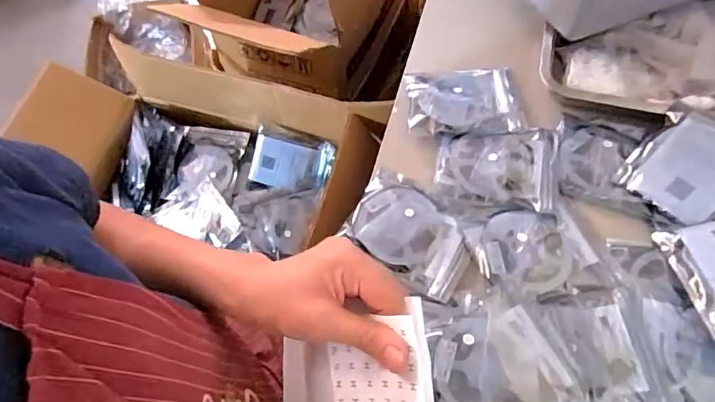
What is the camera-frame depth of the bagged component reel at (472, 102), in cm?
65.7
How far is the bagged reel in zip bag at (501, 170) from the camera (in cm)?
61.0
